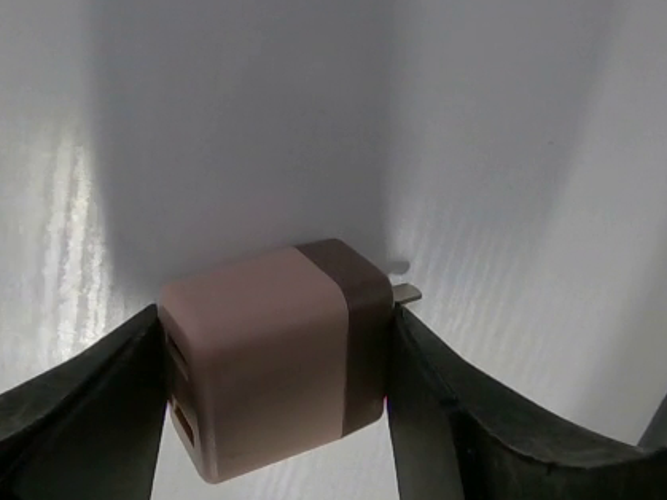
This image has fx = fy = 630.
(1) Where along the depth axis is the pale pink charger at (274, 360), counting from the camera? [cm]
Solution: About 12.3 centimetres
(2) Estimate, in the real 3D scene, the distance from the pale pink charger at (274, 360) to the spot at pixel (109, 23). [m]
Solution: About 0.074 metres
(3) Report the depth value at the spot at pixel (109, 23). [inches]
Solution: About 4.7 inches
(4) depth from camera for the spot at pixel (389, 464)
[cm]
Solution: About 18.8 centimetres
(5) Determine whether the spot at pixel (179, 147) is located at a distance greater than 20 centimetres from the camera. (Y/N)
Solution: N
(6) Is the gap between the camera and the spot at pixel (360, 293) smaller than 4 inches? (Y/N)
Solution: N
